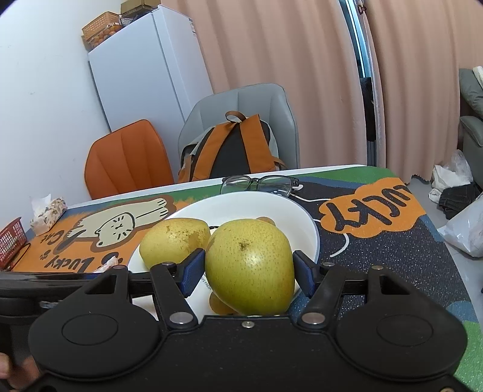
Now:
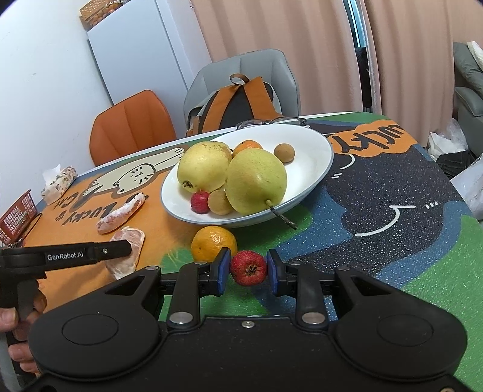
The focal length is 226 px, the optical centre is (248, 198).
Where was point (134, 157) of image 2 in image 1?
[119, 201]
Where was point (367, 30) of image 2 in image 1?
[373, 60]
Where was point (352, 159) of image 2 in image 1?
[346, 241]
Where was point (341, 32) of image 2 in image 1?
[346, 62]
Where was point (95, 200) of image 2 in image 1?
[76, 248]
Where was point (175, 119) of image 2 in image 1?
[171, 153]
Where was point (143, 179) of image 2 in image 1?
[122, 235]
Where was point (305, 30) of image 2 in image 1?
[309, 59]
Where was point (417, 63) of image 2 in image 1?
[423, 93]
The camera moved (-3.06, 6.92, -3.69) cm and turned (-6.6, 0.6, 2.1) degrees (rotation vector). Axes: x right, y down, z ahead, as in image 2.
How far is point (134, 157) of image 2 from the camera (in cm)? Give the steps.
Match in image 1: (119, 201)
Lens distortion: too large to triangulate
Depth ≈ 54.2 cm
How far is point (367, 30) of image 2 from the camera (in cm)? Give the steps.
Match in image 1: (373, 60)
Lens distortion: too large to triangulate
Depth ≈ 95.6 cm
